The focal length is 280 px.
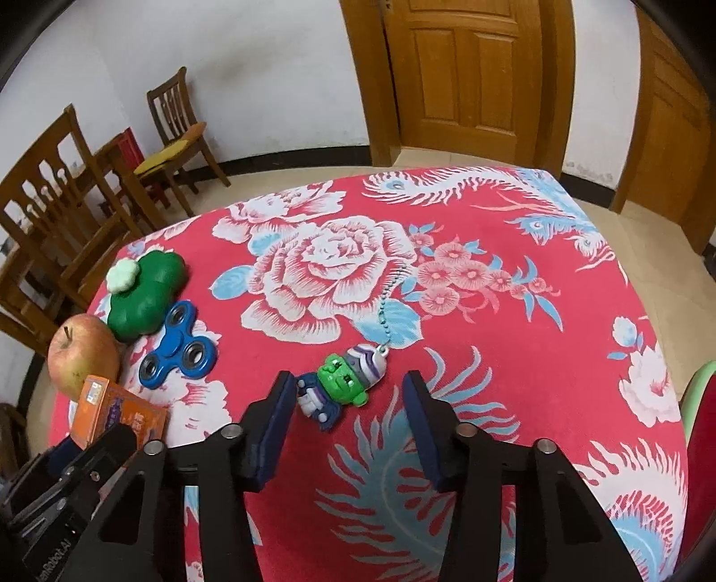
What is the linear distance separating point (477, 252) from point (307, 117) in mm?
1457

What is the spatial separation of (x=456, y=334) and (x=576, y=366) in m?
0.073

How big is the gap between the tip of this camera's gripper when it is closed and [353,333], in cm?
3.0

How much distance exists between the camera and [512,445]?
0.068 m

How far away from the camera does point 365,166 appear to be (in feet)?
4.475

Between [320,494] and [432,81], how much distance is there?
160.8cm

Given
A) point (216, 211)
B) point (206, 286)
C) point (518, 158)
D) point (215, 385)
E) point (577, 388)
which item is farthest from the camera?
point (518, 158)

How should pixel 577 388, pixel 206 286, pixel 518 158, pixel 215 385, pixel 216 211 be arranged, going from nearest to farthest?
1. pixel 577 388
2. pixel 215 385
3. pixel 206 286
4. pixel 216 211
5. pixel 518 158

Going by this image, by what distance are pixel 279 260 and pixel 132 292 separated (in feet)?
0.446

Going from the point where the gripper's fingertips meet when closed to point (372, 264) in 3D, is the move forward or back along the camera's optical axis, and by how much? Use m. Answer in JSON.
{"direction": "forward", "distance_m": 0.047}

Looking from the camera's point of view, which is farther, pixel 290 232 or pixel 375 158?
pixel 375 158

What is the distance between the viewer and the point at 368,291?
165mm

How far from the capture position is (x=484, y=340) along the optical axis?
5.17 inches

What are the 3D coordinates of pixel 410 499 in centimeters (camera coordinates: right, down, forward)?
(2.5, 8.2, 9.5)

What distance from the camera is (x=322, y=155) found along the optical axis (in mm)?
1391

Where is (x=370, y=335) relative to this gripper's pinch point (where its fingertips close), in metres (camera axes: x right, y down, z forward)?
(0.009, -0.021, 0.018)

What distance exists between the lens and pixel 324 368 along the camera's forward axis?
12.0 cm

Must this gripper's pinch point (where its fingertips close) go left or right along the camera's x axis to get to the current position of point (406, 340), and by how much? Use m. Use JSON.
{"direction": "right", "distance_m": 0.027}

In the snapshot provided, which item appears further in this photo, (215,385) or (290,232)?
(290,232)

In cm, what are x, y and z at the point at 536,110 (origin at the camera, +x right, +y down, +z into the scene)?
(91.8, -97.2, 87.7)

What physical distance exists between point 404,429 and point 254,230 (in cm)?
20.1

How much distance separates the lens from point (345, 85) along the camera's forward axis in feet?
3.277

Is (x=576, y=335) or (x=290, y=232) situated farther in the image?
(x=290, y=232)

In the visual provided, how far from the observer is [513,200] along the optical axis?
0.630 feet

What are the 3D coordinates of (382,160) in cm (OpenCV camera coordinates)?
(16.3, -77.1, 130.7)

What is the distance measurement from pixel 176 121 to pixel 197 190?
610 millimetres

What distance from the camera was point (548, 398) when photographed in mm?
105
